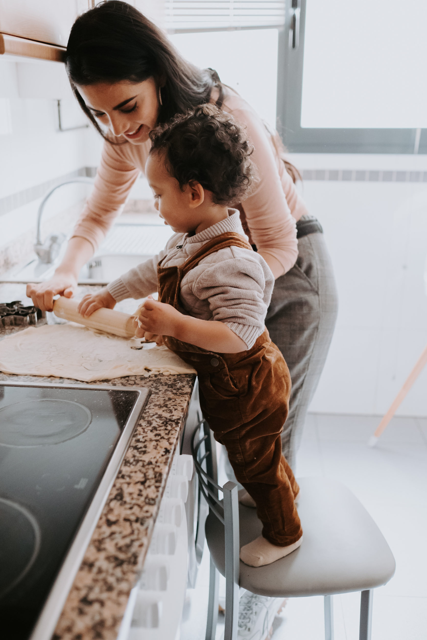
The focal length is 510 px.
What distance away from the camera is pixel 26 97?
154 centimetres

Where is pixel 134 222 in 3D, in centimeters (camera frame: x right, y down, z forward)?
(-36, -44, 232)

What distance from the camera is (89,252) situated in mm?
1356

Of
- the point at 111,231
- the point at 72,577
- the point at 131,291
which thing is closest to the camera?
the point at 72,577

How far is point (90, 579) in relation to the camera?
497mm

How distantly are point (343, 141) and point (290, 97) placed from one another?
0.31 m

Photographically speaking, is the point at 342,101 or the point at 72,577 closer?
the point at 72,577

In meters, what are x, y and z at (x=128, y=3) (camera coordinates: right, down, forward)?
(-0.17, -0.61, 1.00)

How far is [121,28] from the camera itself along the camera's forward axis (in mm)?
938

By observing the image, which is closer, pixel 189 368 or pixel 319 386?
pixel 189 368

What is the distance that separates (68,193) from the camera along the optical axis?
218cm

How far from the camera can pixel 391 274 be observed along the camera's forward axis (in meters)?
2.39

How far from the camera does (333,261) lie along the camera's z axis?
2425 mm

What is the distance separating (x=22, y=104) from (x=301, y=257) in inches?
41.2

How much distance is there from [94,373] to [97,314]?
0.64 feet

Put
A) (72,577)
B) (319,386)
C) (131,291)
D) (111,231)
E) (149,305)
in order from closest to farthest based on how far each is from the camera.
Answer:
(72,577) → (149,305) → (131,291) → (111,231) → (319,386)

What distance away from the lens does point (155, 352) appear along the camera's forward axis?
102cm

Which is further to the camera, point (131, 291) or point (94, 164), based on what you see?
point (94, 164)

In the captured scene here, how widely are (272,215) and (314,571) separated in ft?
2.38

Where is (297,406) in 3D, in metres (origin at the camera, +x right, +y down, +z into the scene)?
(0.23, 0.23, 1.38)

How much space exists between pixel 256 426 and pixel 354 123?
1792 millimetres

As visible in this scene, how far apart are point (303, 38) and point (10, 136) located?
1.35 metres

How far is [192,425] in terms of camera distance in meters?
1.14
